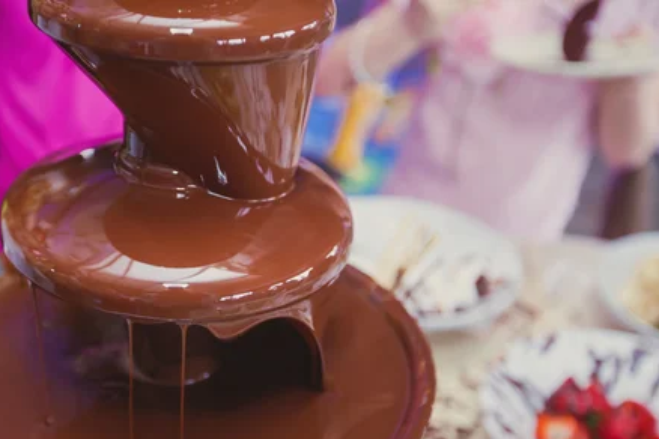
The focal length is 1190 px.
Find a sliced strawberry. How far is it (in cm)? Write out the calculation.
Position in the image: (558, 433)
Endpoints: (536, 433), (587, 433)
Apparent span = 587 - 536 = 51 px
Actual span: about 3.9 cm
Distance from the camera = focal length * actual span / apparent span = 1190 * 3.9 / 51 = 91.0 cm
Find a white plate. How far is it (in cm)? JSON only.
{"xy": [590, 68], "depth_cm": 114.0}
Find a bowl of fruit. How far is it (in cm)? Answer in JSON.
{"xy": [595, 427], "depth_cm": 90.4}
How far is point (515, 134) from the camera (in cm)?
136.8
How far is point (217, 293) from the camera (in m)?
0.595
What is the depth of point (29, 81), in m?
1.135
